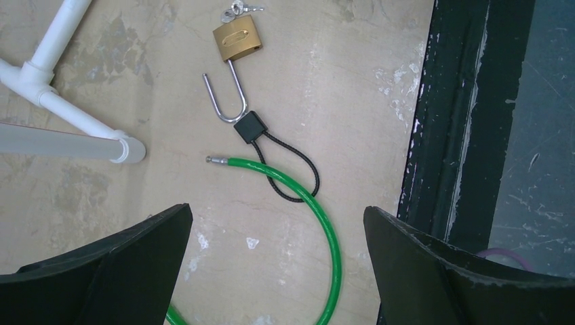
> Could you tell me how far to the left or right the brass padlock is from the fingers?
left 6.5 cm
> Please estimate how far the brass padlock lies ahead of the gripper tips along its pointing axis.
around 30.3 cm
